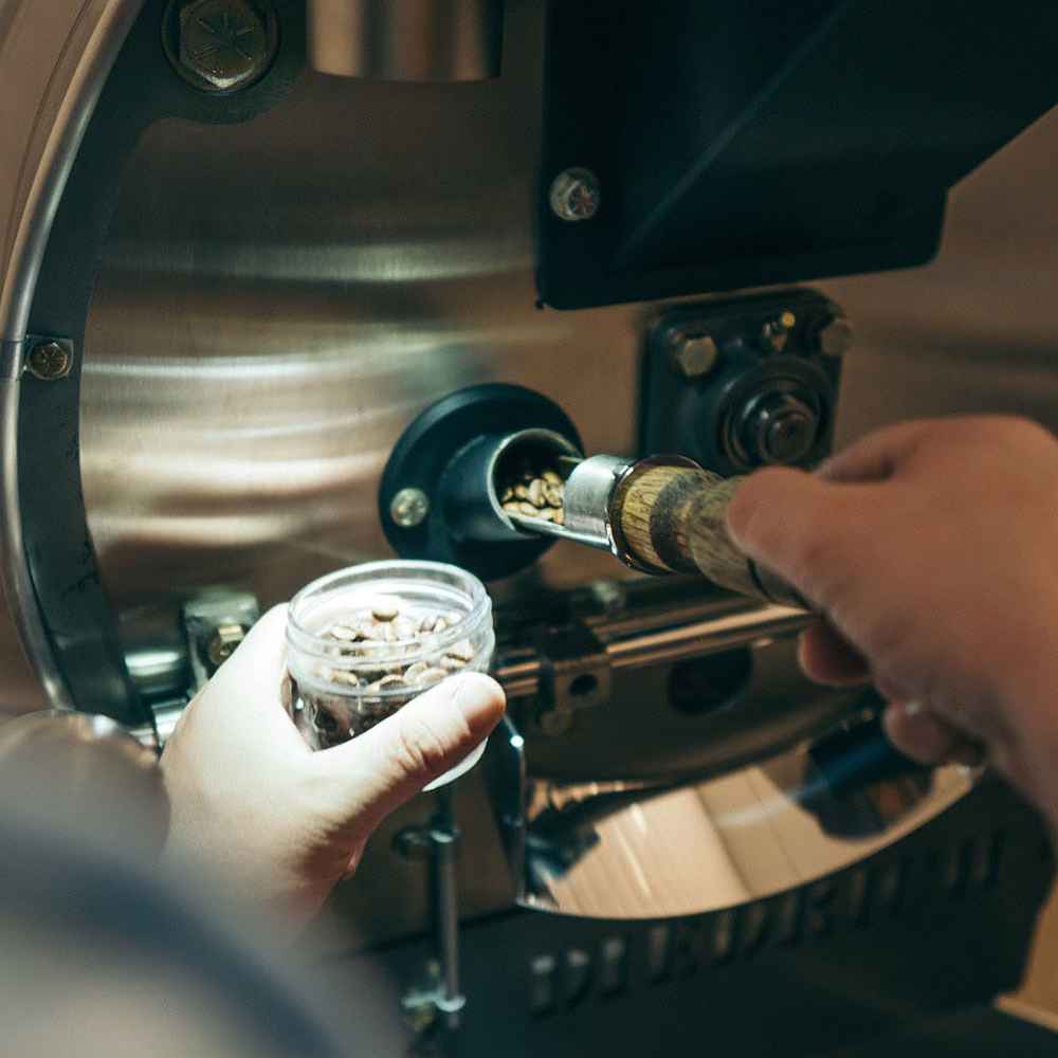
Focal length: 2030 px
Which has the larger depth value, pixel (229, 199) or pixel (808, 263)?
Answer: pixel (808, 263)
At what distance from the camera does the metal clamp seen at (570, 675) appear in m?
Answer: 0.978
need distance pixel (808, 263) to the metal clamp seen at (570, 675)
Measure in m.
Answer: 0.232
